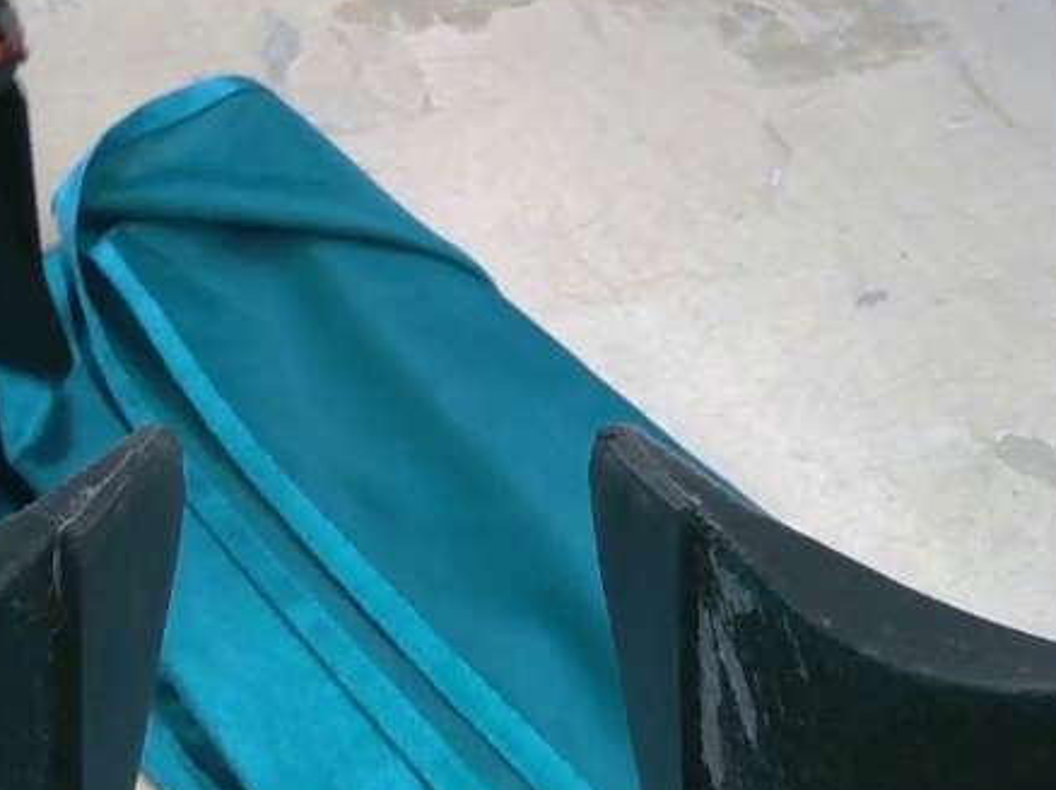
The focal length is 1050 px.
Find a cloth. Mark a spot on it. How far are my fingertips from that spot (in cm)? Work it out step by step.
Where the fingertips would meet: at (384, 445), depth ≈ 15.0 cm
Cloth: at (386, 755), depth ≈ 22.4 cm
Ahead = object depth − fingertip depth = 22.4 − 15.0 = 7.4 cm
Right of the fingertips ≈ 0.0 cm
Down from the fingertips ≈ 7.4 cm
Total distance = √(ahead² + right² + down²) = √(7.4² + 0.0² + 7.4²) = 10.5 cm
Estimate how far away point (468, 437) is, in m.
0.265
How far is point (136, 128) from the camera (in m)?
0.331
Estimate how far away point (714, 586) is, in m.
0.094
